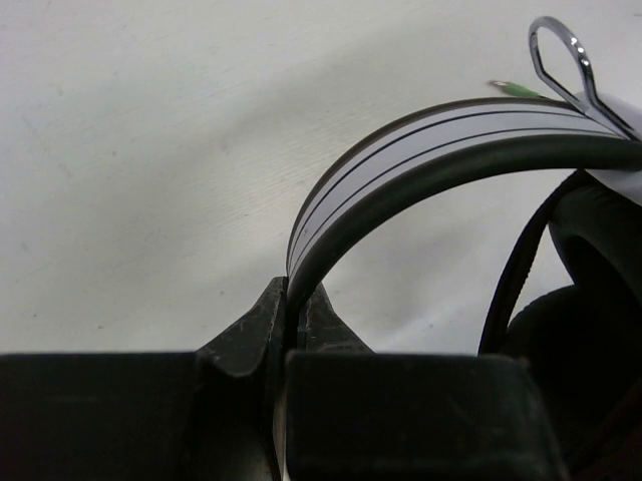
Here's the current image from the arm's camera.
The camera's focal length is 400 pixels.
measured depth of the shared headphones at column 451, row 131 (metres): 0.10
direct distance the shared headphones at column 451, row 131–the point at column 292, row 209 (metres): 0.23
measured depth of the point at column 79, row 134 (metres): 0.30
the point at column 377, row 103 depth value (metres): 0.34
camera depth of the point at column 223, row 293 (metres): 0.32
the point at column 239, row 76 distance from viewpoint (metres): 0.32
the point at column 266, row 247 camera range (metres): 0.32
